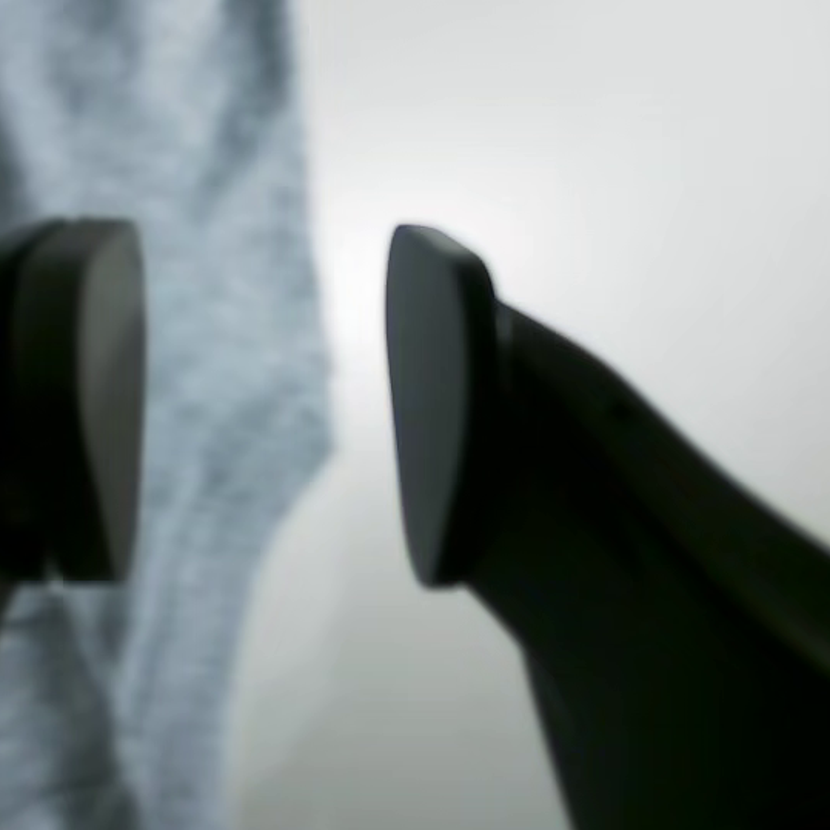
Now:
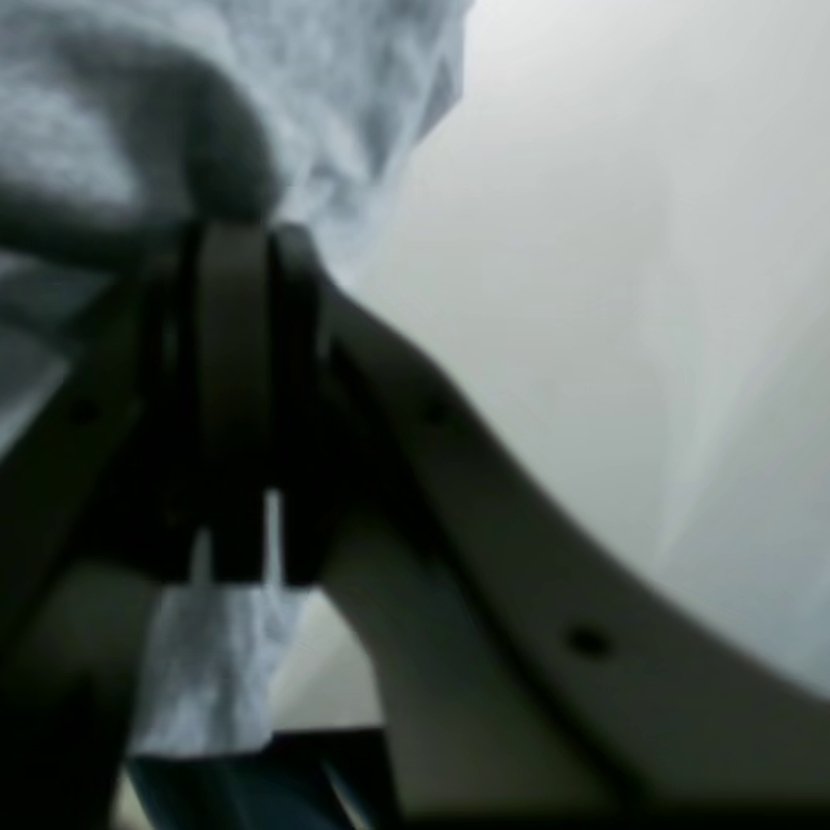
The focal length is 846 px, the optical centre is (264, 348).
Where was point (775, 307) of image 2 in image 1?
hidden
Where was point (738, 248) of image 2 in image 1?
hidden
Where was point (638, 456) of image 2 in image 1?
hidden
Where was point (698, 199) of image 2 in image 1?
hidden
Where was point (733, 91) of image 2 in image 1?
hidden
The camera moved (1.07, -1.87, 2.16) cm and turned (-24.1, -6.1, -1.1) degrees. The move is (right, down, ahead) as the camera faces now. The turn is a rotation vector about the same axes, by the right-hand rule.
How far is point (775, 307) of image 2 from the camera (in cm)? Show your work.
In image 1: hidden, so can't triangulate
Depth ≈ 31.4 cm
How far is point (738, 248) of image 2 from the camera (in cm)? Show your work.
In image 1: hidden, so can't triangulate
Depth ≈ 29.8 cm
